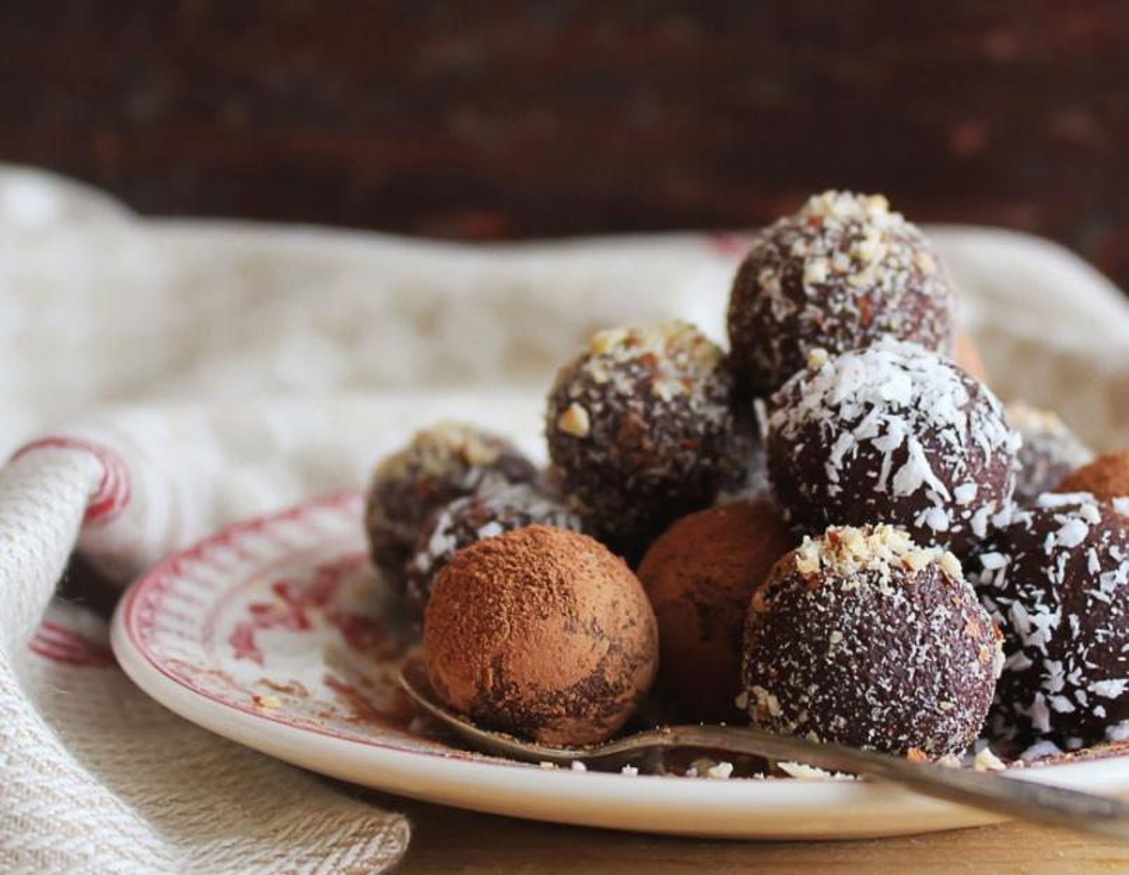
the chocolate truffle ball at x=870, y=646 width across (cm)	3.1
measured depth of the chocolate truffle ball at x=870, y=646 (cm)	26.1
